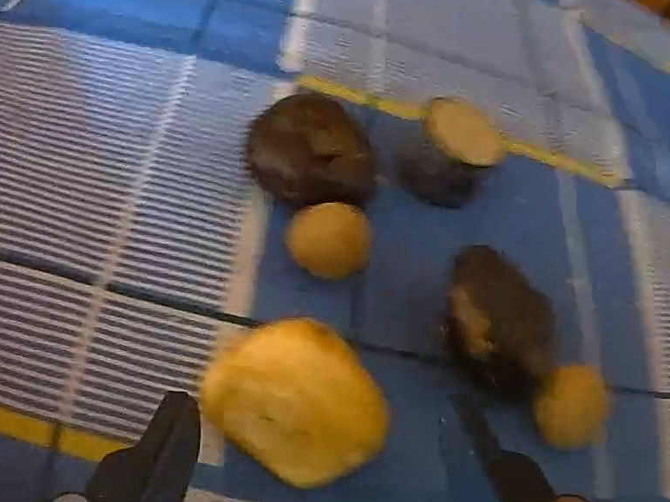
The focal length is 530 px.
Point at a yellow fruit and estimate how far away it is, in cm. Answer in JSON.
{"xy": [295, 400], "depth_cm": 12.2}
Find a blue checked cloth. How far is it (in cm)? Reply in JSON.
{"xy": [113, 196], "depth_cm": 16.3}
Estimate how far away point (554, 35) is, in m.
0.284
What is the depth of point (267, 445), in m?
0.126
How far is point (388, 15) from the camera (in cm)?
25.0
